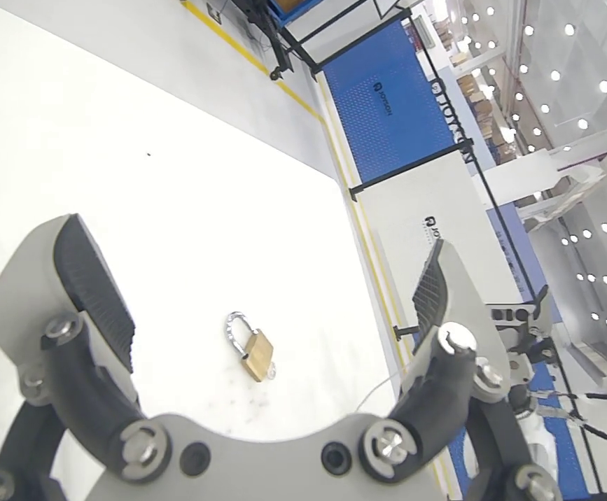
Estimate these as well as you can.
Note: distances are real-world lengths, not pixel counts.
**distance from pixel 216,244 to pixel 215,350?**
approx 11.3 cm

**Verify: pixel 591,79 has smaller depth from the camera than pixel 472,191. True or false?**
false

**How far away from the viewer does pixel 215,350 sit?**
Depth: 32.7 cm.

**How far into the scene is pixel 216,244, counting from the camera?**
36.8 cm, roughly.

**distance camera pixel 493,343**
Estimated at 9.0 cm.

